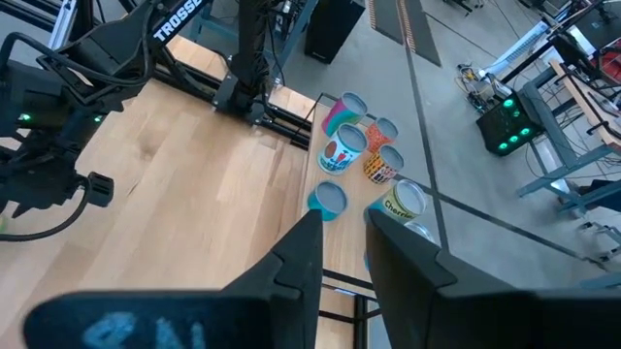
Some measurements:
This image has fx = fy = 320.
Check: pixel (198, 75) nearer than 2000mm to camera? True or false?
true

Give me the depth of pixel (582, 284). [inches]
106.7in

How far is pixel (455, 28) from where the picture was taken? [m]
5.339m

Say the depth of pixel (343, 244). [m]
0.533m

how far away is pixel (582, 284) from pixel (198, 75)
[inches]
139.0in

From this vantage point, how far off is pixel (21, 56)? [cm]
60.2cm

